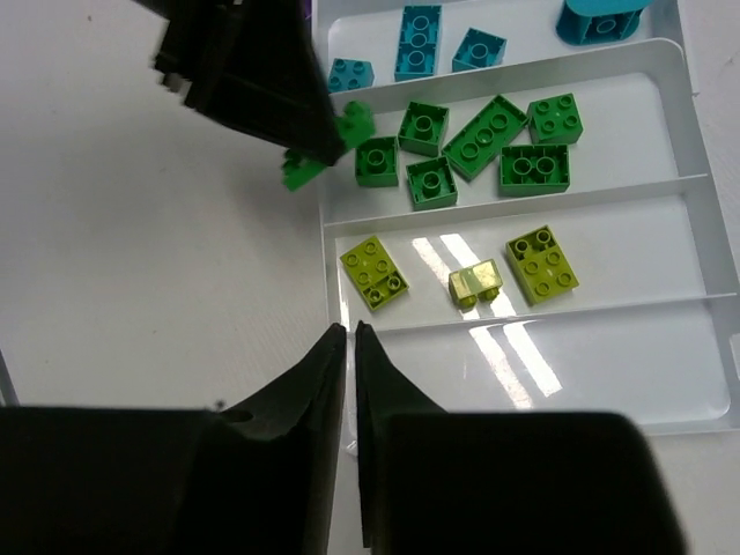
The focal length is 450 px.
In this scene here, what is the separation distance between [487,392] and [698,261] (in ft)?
0.57

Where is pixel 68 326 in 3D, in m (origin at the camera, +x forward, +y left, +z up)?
(0.388, 0.261, -0.037)

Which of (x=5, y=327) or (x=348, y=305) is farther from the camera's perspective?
(x=5, y=327)

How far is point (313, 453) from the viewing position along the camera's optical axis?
6.5cm

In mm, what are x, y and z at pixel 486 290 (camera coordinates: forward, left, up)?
(304, -78, -4)

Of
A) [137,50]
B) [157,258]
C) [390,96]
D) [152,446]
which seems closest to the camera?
[152,446]

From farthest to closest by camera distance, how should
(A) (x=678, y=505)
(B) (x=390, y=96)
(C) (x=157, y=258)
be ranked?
(C) (x=157, y=258), (B) (x=390, y=96), (A) (x=678, y=505)

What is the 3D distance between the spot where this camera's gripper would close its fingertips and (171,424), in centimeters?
11.6

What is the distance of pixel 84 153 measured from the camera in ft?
1.38

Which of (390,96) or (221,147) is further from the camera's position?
(221,147)

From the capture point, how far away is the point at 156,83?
424 millimetres

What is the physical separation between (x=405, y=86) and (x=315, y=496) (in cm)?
33.0

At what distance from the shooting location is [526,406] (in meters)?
0.32

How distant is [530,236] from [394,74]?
0.547 ft

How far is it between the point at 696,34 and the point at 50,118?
1.884 ft

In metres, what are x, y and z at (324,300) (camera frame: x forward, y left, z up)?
(0.355, 0.036, -0.012)

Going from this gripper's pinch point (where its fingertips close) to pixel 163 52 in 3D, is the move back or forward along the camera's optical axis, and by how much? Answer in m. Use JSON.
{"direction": "forward", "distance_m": 0.044}

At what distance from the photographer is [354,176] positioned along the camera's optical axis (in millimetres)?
367

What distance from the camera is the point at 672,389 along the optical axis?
0.989ft

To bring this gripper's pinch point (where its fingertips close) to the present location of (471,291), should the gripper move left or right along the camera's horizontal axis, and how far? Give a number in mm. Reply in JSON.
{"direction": "right", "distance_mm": 74}

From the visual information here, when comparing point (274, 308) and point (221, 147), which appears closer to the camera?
point (274, 308)

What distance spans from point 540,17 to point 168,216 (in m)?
0.36

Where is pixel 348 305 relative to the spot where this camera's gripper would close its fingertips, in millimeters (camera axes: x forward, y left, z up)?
(198, 10, 0)

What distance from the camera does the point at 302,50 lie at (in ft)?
0.70

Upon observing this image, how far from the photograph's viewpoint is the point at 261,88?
21.7cm

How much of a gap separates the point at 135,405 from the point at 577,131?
1.312ft

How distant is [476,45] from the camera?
1.152 feet
